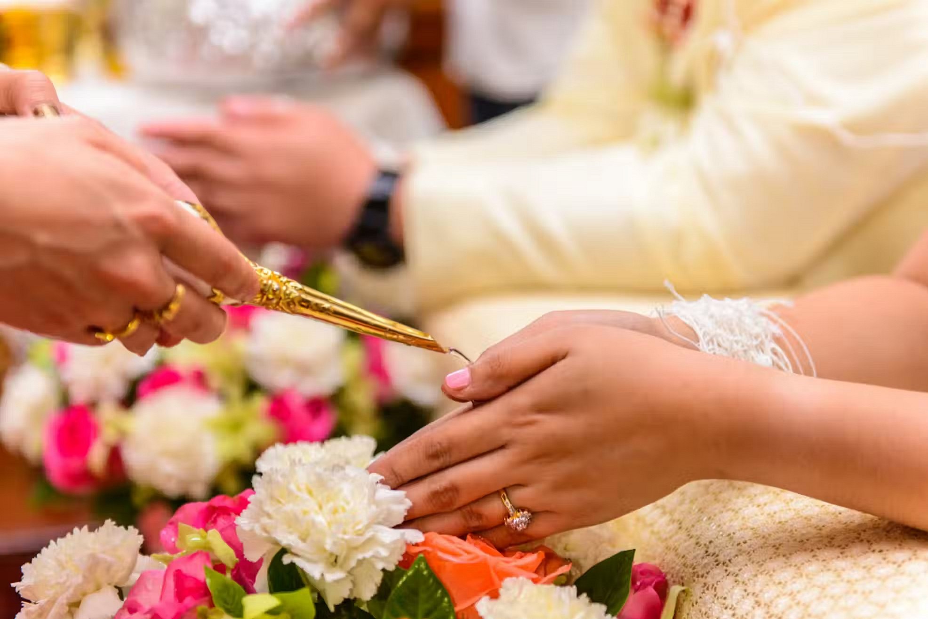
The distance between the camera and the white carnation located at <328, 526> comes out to 56 centimetres.
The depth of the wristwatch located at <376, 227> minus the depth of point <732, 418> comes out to 44 centimetres.
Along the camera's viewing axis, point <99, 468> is 92 centimetres out.
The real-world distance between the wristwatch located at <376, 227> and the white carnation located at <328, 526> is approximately 49 centimetres.
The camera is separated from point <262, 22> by 122 centimetres.
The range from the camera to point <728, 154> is 88 centimetres.
